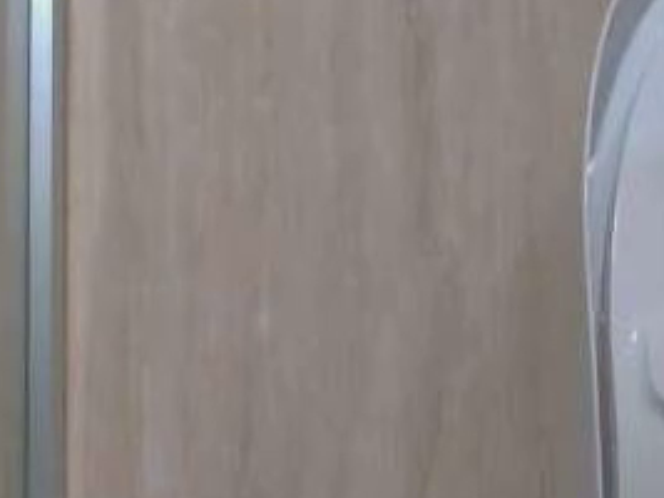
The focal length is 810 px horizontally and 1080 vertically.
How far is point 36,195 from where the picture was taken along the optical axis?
29.85 inches

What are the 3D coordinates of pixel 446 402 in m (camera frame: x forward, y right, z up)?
(0.816, 0.111, -0.116)

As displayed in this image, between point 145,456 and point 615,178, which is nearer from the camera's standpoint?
point 615,178

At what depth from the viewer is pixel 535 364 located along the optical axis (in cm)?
82.7

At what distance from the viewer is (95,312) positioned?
2.603 ft

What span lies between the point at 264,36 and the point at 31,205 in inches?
10.62

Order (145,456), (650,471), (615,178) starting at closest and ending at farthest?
(650,471)
(615,178)
(145,456)

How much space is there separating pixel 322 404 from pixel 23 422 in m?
0.29

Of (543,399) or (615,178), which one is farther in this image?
(543,399)

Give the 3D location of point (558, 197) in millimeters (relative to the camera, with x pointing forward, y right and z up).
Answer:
(847, 223, 36)

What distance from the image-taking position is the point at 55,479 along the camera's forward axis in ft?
2.46

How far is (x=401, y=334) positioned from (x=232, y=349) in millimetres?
170

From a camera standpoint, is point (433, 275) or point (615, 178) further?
point (433, 275)

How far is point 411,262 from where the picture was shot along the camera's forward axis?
82.9 centimetres

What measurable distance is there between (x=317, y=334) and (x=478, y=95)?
247 millimetres

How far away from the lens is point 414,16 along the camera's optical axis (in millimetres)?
862

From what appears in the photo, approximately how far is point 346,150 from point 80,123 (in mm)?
273

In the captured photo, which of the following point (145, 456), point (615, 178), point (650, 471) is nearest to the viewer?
point (650, 471)

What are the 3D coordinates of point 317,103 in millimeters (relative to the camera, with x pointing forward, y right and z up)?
(843, -19, 110)

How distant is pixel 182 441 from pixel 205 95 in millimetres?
265

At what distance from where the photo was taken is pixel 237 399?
797 mm

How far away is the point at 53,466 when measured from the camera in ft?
2.44

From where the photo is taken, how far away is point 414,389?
81.4 cm
